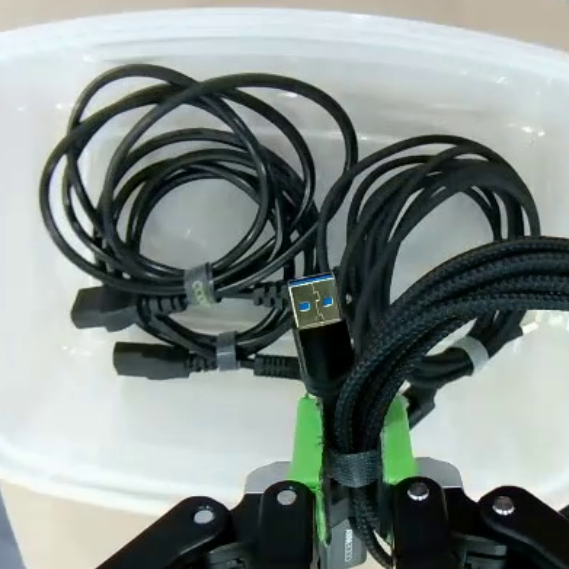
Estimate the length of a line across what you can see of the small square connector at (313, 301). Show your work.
True span ~ 1.2 cm
Opposite edges: (291, 306), (338, 297)
Span in pixels = sqrt((338 - 291)**2 + (306 - 297)**2) = 48 px
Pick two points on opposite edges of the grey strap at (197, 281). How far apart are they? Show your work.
True span ~ 1.9 cm
Opposite edges: (196, 267), (201, 305)
Span in pixels = sqrt((201 - 196)**2 + (305 - 267)**2) = 38 px
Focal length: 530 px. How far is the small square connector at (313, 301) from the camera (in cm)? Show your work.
Distance = focal length * true span / span in pixels = 530 * 1.2 / 48 = 13.2 cm
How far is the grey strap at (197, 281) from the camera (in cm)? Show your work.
Distance = focal length * true span / span in pixels = 530 * 1.9 / 38 = 26.5 cm
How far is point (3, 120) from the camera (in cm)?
20.6
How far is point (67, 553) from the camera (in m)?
0.403
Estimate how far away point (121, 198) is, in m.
0.260
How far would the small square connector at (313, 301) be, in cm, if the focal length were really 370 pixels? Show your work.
Distance = focal length * true span / span in pixels = 370 * 1.2 / 48 = 9.2 cm
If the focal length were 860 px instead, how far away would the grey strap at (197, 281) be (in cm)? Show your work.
Distance = focal length * true span / span in pixels = 860 * 1.9 / 38 = 43.0 cm
